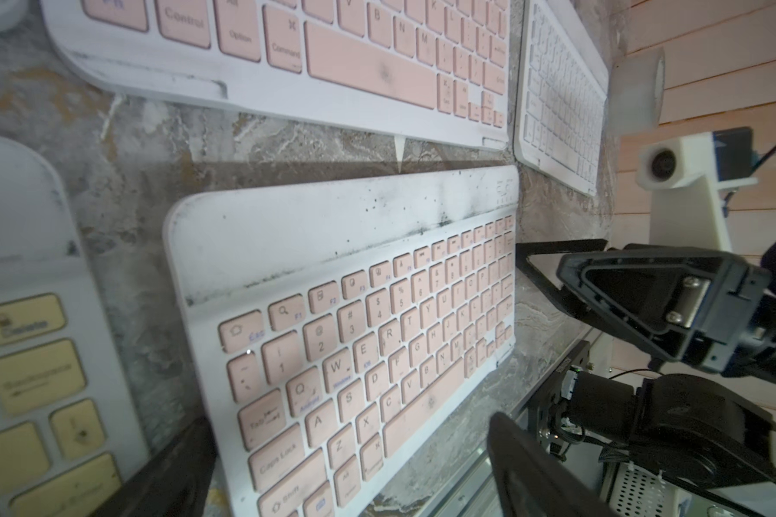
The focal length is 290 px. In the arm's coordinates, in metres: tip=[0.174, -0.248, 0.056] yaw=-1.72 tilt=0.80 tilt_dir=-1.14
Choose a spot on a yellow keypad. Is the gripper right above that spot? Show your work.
Yellow keypad: pixel (23, 319)
Where the gripper would land: (300, 387)
Offset right in the picture ≈ -0.076 m
Offset up in the picture ≈ 0.039 m
Picture right, in the arm's axes = (cos(yaw), sin(yaw)) = (cos(-1.72), sin(-1.72)) = (-0.149, -0.989)
Picture up, in the arm's axes = (-sin(yaw), cos(yaw)) = (0.989, -0.149)
Move = offset right * picture right + offset up * picture up = -0.076 * (-0.149, -0.989) + 0.039 * (0.989, -0.149) = (0.050, 0.069) m
Target = tip + move = (0.174, -0.248) + (0.050, 0.069) = (0.224, -0.179) m
Length of the move = sqrt(0.050^2 + 0.069^2) = 0.085 m
Lined up (within 0.02 m)? 0.085 >= 0.02, so no
